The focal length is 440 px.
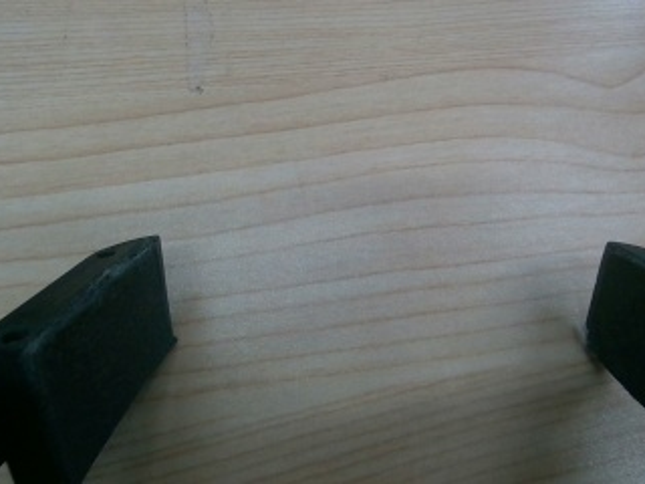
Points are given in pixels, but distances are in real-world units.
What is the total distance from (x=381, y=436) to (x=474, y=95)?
96mm

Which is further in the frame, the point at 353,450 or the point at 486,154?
the point at 486,154

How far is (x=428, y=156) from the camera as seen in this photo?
11.7 centimetres

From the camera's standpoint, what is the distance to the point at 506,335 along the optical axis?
0.096 m

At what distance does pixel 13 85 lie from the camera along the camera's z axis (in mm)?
131

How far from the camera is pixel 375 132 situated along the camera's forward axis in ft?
0.397

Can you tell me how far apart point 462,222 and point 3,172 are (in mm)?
120

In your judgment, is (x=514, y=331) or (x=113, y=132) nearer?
(x=514, y=331)

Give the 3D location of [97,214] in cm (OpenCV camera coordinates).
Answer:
(-5.6, -0.7, 11.1)

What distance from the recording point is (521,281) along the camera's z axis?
0.332 ft

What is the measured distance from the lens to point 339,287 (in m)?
0.102

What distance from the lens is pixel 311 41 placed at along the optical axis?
0.137m

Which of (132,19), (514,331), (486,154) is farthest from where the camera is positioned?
(132,19)

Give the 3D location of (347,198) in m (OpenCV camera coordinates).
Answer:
(0.007, -0.011, 0.112)

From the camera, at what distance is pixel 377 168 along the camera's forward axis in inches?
4.56

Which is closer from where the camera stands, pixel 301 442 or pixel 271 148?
pixel 301 442

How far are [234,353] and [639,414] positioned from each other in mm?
86

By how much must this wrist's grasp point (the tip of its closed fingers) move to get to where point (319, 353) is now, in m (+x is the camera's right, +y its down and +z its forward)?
(-0.014, 0.017, -0.018)

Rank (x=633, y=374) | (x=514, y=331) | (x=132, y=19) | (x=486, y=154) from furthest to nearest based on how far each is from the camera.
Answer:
(x=132, y=19)
(x=486, y=154)
(x=514, y=331)
(x=633, y=374)

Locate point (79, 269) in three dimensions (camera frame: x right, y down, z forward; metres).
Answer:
(-0.040, 0.004, 0.073)

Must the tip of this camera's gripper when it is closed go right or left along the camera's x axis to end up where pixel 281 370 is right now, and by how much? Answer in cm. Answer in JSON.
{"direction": "left", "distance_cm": 2.2}

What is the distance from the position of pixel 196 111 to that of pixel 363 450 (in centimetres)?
9.8

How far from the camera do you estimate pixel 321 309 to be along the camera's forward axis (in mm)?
100

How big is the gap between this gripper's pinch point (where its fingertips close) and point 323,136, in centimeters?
4.0

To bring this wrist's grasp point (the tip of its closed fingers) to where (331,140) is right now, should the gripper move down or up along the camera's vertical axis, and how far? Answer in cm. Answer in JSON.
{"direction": "up", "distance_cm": 3.5}

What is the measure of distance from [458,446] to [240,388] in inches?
1.81

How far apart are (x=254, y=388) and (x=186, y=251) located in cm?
3.7
